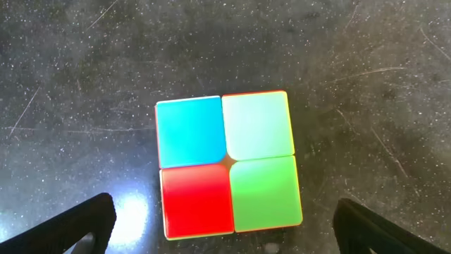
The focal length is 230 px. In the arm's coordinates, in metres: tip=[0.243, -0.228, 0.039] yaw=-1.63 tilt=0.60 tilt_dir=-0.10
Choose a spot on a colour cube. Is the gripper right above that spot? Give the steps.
Colour cube: at (229, 166)
Going straight down, the gripper lands at: (225, 210)
Gap right in the image ≈ 0.001 m
Gap up in the image ≈ 0.020 m
Image right, in the arm's axes = (cos(yaw), sin(yaw)) = (cos(-1.63), sin(-1.63)) = (-0.059, -0.998)
Image up, in the arm's axes = (-sin(yaw), cos(yaw)) = (0.998, -0.059)
Move = gap right × image right + gap up × image up = 0.001 × (-0.059, -0.998) + 0.020 × (0.998, -0.059) = (0.020, -0.002) m
Target = tip + move = (0.243, -0.228) + (0.020, -0.002) = (0.263, -0.230) m
Distance to move = √(0.020² + (-0.002)²) = 0.02010 m
Lined up (within 0.02 m)? 0.02010 ≥ 0.02, so no
